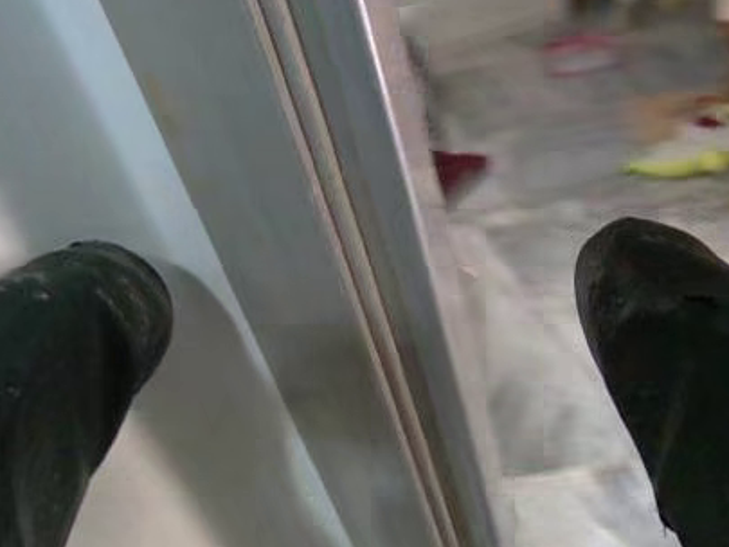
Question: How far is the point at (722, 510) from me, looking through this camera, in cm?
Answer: ~7.4 centimeters

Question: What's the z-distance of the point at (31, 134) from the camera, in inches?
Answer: ~3.6 inches

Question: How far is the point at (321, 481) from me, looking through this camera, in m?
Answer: ~0.135 meters

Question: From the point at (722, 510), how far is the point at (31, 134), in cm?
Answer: ~8.9 centimeters

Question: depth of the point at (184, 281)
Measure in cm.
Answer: ~10.7 centimeters

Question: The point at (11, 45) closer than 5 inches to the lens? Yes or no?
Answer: yes

